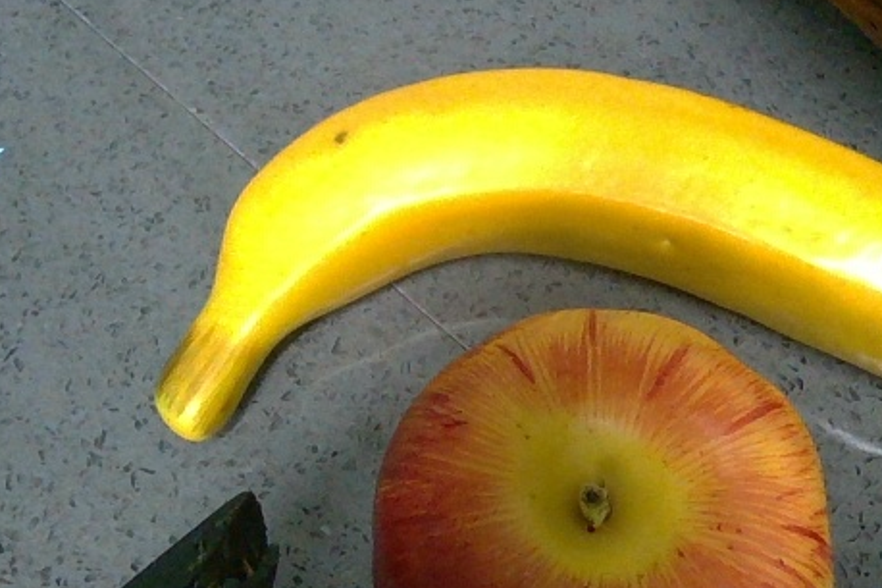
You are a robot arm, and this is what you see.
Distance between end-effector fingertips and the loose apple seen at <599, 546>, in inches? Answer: The gap is 0.3 inches.
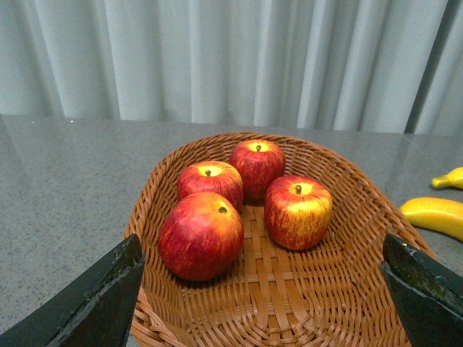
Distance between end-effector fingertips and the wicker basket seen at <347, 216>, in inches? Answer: The gap is 9.7 inches.
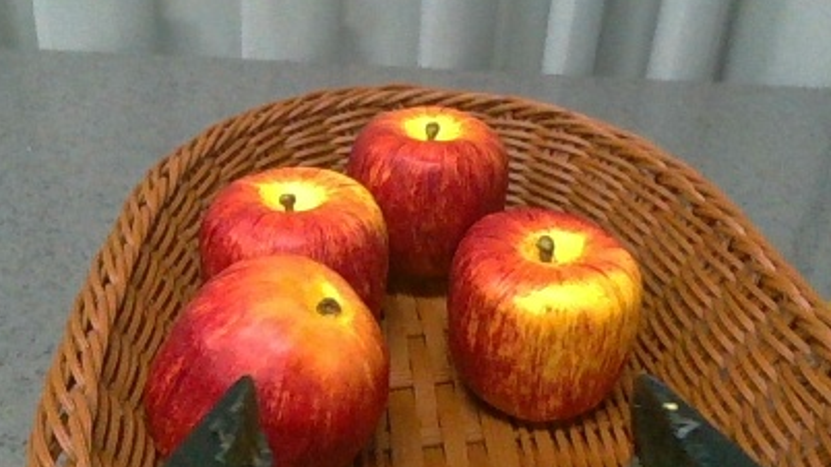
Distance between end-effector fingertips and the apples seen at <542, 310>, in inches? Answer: The gap is 7.0 inches.
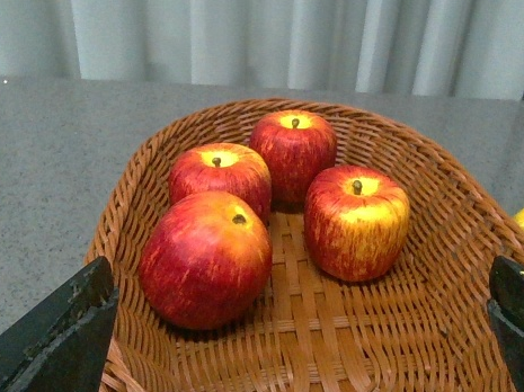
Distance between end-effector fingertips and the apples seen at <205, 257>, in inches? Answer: The gap is 5.0 inches.
